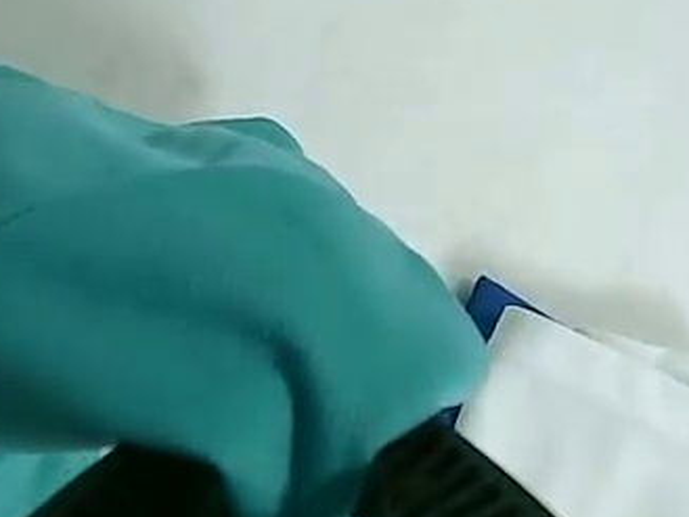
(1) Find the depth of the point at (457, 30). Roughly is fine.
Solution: The point at (457, 30) sits about 30 centimetres away.
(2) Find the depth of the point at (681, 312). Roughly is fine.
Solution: It's 31 centimetres away.
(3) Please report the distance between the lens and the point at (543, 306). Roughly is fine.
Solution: Looks like 30 centimetres.
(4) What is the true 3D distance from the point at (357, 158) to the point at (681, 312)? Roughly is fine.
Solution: It's about 12 centimetres.
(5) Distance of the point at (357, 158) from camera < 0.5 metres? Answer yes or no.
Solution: yes
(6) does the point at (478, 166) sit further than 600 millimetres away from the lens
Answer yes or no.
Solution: no
